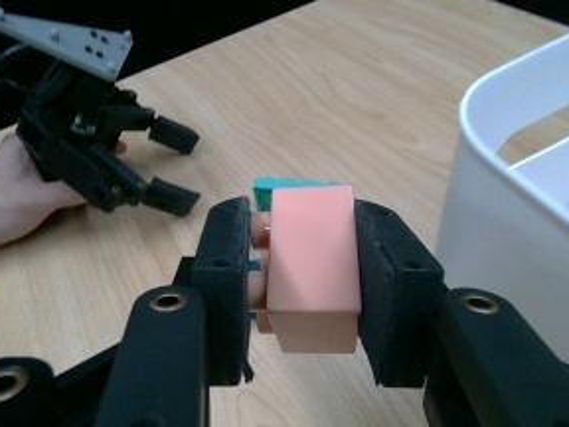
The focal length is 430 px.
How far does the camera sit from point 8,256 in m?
0.33

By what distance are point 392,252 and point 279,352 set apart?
19.1cm

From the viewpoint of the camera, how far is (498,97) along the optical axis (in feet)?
0.56

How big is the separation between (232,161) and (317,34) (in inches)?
9.09

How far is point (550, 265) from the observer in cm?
12.8

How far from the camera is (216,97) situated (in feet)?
1.47

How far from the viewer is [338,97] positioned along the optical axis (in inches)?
16.56

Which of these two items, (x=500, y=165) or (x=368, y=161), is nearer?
(x=500, y=165)

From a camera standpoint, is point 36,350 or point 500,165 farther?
point 36,350

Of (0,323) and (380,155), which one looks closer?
(0,323)

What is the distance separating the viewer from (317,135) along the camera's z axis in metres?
0.39

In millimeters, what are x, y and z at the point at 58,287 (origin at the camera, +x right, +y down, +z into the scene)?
(-166, 55, 306)

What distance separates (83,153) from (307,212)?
0.751ft

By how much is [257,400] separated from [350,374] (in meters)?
0.05

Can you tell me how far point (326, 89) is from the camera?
1.422 feet

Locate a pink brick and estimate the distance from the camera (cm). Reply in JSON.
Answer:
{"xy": [311, 267], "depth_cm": 9.7}

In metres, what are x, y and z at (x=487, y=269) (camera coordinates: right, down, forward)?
(0.074, 0.021, 0.160)

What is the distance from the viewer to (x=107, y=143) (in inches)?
13.67
